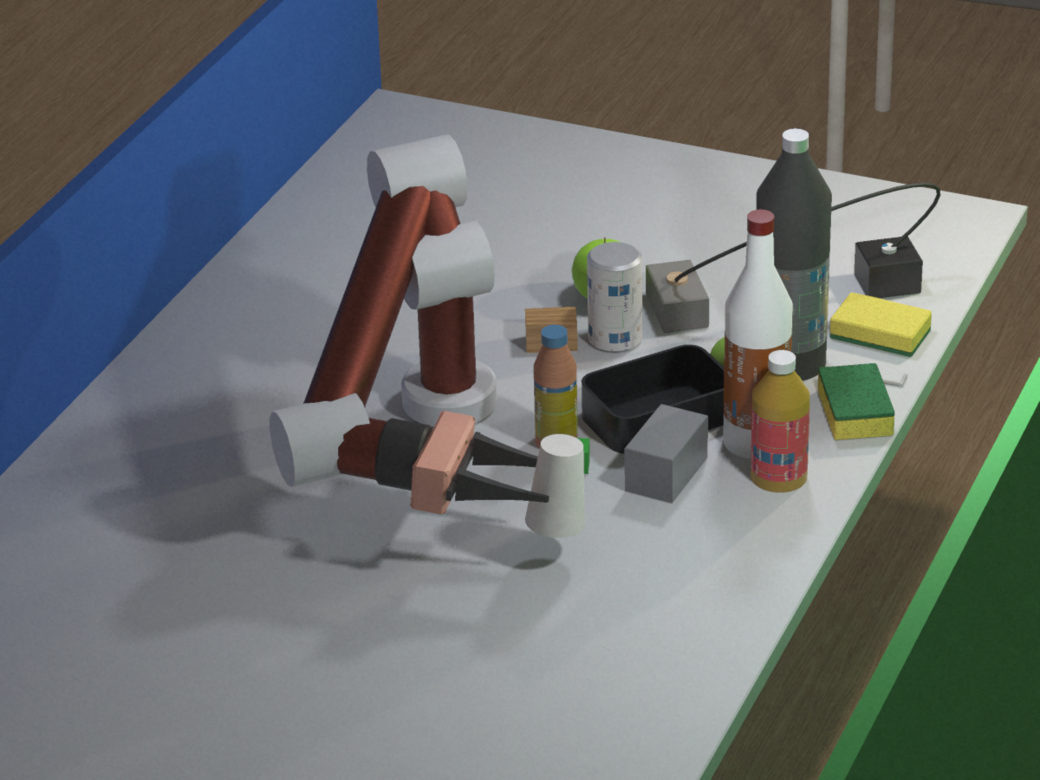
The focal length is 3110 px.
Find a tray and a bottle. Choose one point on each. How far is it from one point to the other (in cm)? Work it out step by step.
Tray: at (650, 386), depth ~ 370.5 cm
Bottle: at (555, 386), depth ~ 355.1 cm
Difference across the image ~ 11.5 cm
Depth difference = 370.5 - 355.1 = 15.4 cm
Distance = sqrt(difference across the image**2 + depth difference**2) = sqrt(11.5**2 + 15.4**2) = 19.2 cm
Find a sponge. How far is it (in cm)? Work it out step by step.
Position in the image: (855, 401)
Edge pixels: (823, 404), (889, 398)
Apparent size = sqrt((889 - 823)**2 + (404 - 398)**2) = 66 px
Real size ~ 7.8 cm
Depth = focal length * real size / apparent size = 3110 * 7.8 / 66 = 367.5 cm
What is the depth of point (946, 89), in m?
5.73
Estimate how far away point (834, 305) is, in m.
3.86
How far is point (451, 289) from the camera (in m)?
3.56
